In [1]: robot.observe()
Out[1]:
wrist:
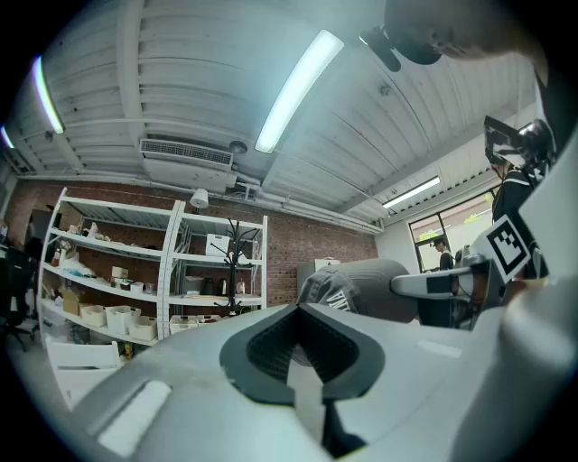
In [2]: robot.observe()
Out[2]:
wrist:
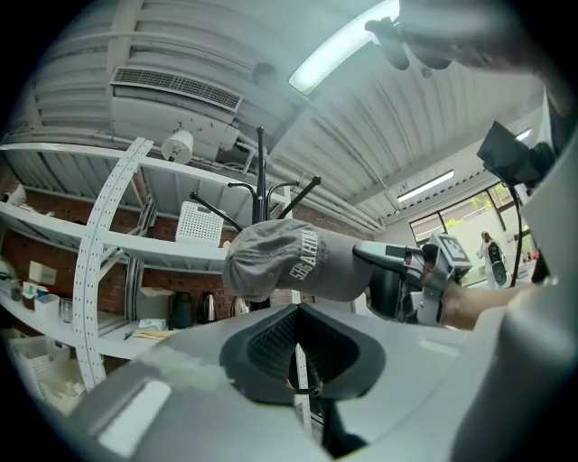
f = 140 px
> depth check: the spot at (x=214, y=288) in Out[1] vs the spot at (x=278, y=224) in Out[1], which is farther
The spot at (x=278, y=224) in Out[1]
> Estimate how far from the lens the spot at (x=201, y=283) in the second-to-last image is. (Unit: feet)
Approximately 4.4 ft
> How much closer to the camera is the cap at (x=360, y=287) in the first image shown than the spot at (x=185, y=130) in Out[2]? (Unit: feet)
2.2 ft
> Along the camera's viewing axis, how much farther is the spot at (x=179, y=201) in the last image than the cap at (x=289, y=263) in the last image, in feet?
Approximately 2.0 ft
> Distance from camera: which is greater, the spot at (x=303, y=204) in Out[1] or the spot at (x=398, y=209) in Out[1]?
The spot at (x=398, y=209) in Out[1]
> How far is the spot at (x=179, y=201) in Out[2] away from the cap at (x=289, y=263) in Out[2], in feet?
Approximately 3.3 ft
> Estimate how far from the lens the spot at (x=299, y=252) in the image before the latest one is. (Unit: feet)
Approximately 8.0 ft
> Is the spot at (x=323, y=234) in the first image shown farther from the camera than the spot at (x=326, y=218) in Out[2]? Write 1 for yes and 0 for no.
1
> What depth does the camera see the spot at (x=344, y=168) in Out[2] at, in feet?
Approximately 6.1 ft
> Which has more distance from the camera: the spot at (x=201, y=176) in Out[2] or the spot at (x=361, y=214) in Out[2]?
The spot at (x=361, y=214) in Out[2]
